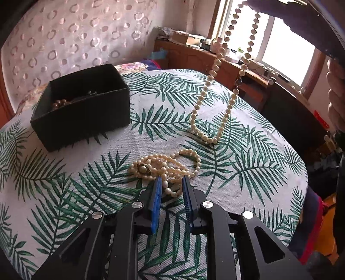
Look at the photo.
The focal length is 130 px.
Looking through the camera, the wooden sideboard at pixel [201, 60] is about 123.3 cm away.
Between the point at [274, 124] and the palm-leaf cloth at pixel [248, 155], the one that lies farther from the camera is the point at [274, 124].
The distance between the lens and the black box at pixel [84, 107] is 11.5 cm.
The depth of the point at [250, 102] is 106.3 cm.
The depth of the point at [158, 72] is 32.4 cm.
